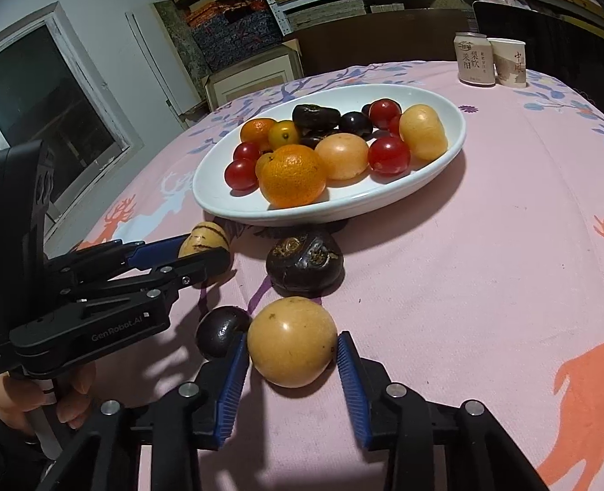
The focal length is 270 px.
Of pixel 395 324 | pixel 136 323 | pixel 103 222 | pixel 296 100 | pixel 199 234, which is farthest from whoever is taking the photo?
pixel 103 222

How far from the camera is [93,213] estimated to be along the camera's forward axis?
3.348 ft

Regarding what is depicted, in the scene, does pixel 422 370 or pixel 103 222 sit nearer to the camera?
pixel 422 370

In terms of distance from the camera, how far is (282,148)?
178 mm

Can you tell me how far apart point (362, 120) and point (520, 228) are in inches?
6.51

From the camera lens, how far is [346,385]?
3.74 inches

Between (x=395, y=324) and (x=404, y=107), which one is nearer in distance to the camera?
(x=395, y=324)

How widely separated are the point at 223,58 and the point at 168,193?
152.7 centimetres

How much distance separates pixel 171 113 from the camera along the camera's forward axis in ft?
4.334

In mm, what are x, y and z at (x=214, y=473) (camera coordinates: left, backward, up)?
(43, -92, -110)

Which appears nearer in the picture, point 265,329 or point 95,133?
point 265,329

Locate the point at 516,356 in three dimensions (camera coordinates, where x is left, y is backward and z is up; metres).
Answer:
(-0.099, -0.087, -0.047)

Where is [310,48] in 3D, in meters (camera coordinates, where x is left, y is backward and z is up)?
(-0.048, -1.088, 0.986)

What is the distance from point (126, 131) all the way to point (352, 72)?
126.3cm

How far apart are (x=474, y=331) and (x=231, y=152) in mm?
291

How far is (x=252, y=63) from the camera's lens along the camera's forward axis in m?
1.220

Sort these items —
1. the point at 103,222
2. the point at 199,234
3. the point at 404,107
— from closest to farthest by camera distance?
the point at 199,234 < the point at 404,107 < the point at 103,222

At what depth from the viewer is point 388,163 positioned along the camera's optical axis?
17.7 cm

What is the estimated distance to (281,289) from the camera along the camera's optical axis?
16.1 cm

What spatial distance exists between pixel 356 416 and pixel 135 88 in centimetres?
165.1

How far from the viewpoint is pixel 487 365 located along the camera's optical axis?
3.58 inches

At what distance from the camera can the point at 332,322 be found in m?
0.117

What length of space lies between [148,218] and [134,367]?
212 millimetres
